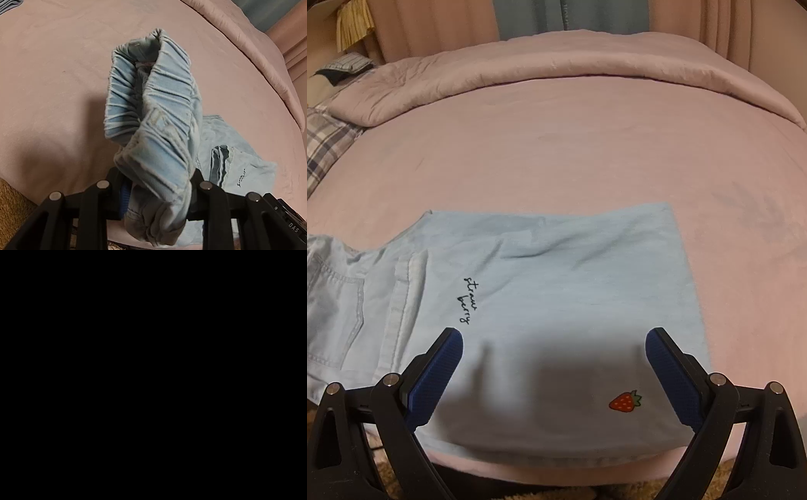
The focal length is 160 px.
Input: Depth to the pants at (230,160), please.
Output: 22.8 centimetres.
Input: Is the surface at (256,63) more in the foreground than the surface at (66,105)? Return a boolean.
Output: False
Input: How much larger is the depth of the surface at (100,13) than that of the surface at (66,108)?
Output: 9.0 centimetres.
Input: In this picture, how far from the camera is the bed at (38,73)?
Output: 15.9 centimetres.
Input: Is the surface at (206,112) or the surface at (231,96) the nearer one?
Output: The surface at (206,112).
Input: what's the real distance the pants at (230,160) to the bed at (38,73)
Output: 29.9 centimetres.
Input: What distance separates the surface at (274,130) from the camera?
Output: 45.9 centimetres.
